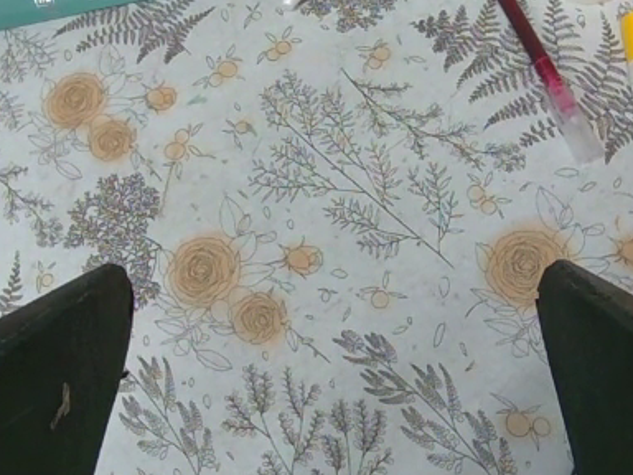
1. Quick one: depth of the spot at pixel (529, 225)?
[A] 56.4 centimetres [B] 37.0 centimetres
B
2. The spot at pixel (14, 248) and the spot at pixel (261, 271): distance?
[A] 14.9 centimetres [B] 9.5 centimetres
A
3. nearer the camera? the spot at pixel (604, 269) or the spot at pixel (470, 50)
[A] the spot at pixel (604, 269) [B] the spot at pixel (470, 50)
A
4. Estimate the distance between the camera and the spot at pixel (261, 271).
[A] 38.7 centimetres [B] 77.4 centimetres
A
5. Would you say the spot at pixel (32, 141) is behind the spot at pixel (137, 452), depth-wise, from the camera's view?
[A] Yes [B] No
A
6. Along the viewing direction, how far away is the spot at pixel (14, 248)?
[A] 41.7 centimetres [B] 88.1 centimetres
A
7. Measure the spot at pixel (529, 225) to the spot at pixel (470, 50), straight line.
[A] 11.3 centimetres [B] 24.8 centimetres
A
